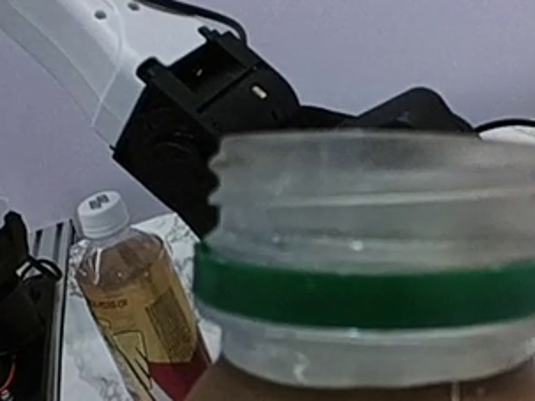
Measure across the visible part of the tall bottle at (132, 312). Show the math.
True span: about 6.1 cm
Edge pixels: (99, 328), (182, 289)
Span in the image = sqrt((182 - 99)^2 + (328 - 289)^2) = 92 px
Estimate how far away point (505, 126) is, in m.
0.779
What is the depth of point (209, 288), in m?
0.061
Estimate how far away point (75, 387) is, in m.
0.492
